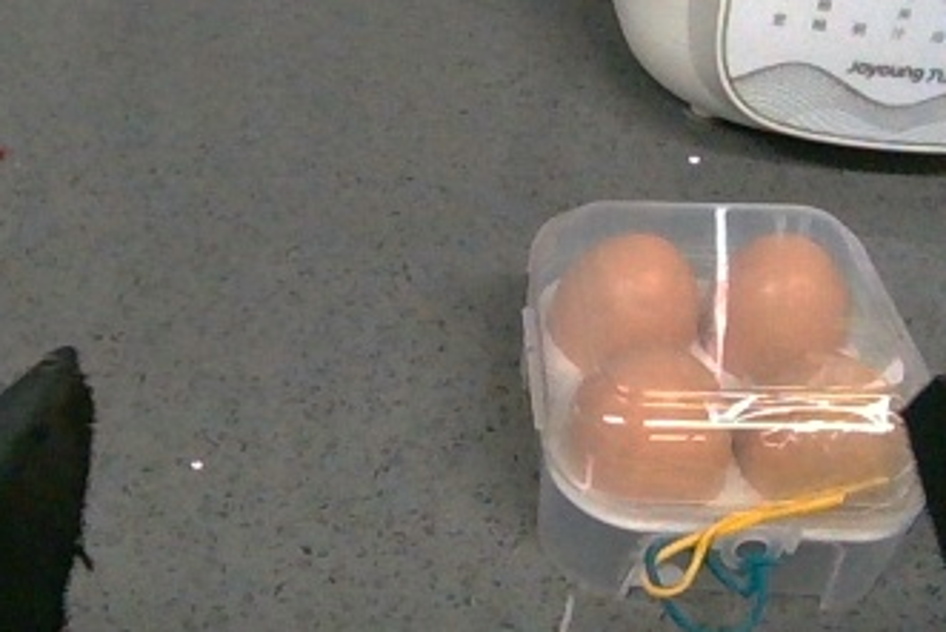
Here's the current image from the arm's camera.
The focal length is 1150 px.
Relative to the gripper, how far over to the left or right is the egg at (624, 298) (centimeters)? Roughly is fine. Use signs: + is right.
Answer: +5
What's the horizontal offset of the box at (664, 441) from the tool tip in this view (centimeters)? Roughly is fine. Positive means right.
Answer: +5
How far is the box beyond where the jaws currently end, along the gripper axis (centimeters)? Roughly is fine.
Answer: 12
Which direction, up or down in its own view, must the hand go to point right at the box?
Answer: down
